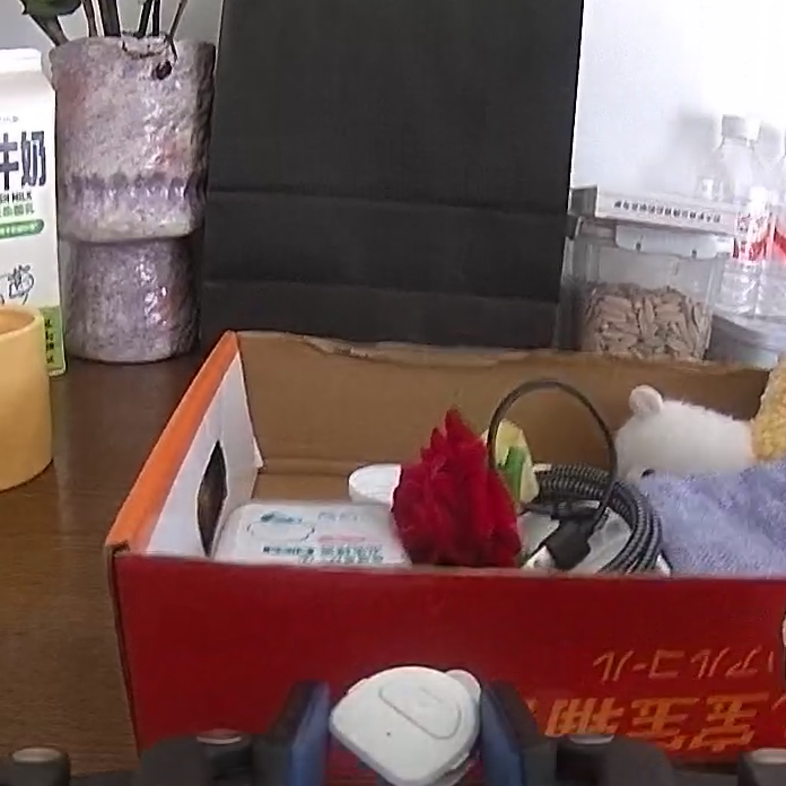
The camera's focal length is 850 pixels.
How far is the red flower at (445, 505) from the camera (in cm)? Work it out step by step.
Actual size ≈ 3.7 cm
Edges: (396, 530), (499, 479)
Apparent size = √((499 - 396)² + (530 - 479)²) = 115 px
Depth = focal length × actual size / apparent size = 850 × 3.7 / 115 = 27.3 cm
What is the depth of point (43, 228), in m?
0.515
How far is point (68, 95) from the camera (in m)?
0.505
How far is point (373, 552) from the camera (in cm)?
25.2
